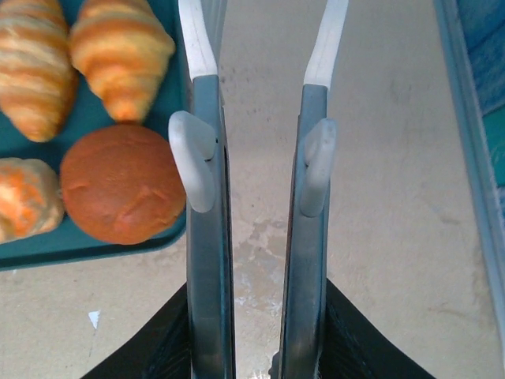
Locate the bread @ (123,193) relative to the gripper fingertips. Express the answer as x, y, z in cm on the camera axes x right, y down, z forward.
(-9.1, -2.9, 11.8)
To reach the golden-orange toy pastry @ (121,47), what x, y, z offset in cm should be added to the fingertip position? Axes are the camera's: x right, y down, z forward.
(-10.1, -13.9, 13.8)
